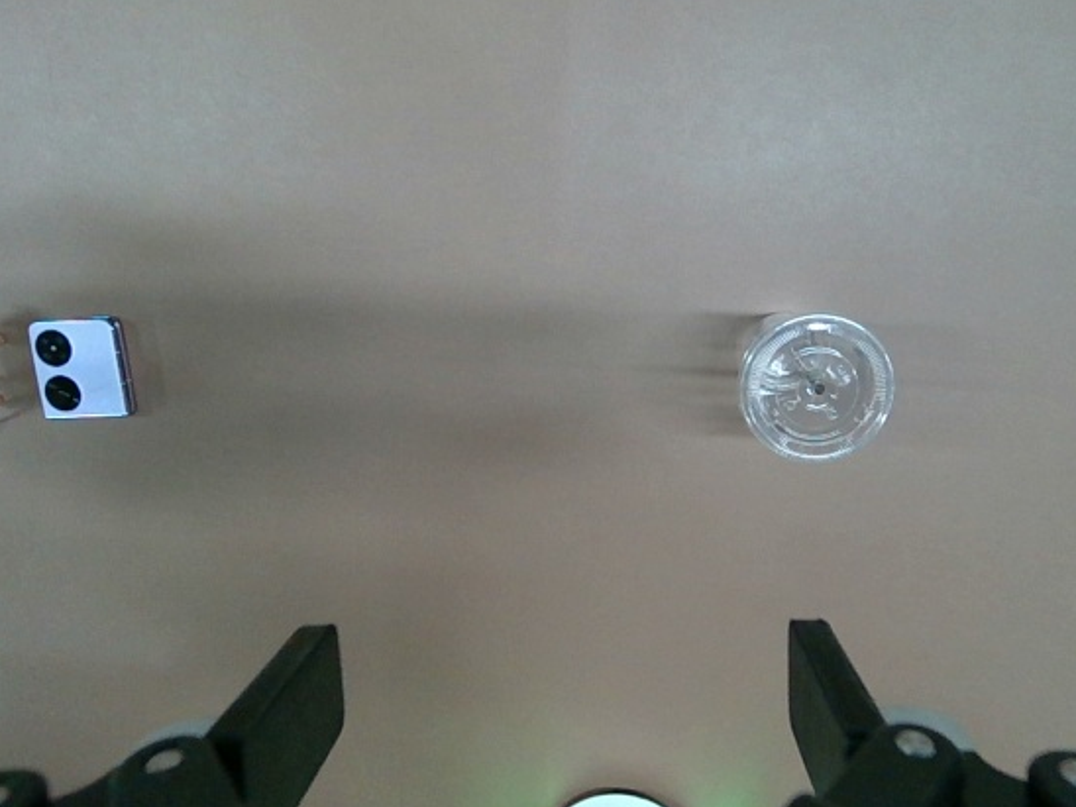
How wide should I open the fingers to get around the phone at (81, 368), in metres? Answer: 0.079 metres wide.
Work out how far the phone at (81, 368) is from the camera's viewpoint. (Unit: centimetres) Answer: Roughly 64.1 centimetres.
